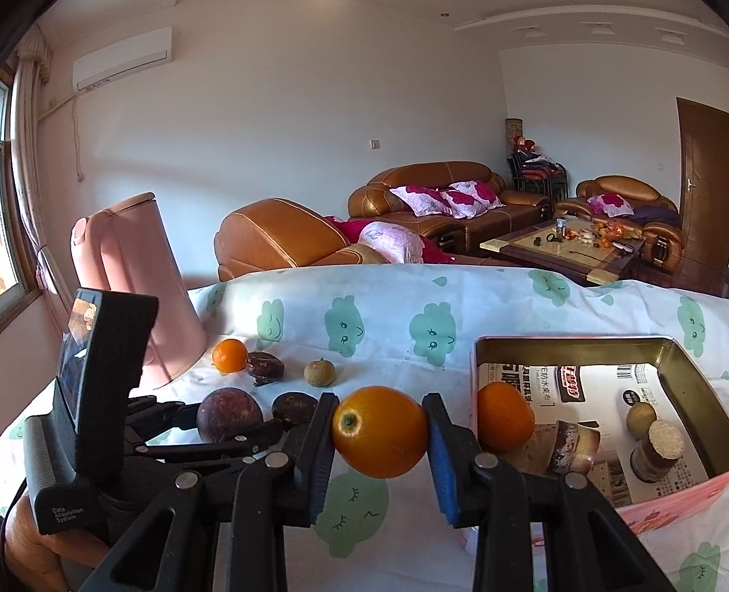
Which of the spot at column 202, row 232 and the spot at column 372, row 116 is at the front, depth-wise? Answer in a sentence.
That would be the spot at column 202, row 232.
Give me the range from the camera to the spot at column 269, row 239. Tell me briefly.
Close to 46.6 inches.
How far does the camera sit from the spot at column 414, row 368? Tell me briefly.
Estimated at 10.6 inches.
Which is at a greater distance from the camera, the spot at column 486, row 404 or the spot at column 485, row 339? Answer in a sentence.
The spot at column 485, row 339 is further.
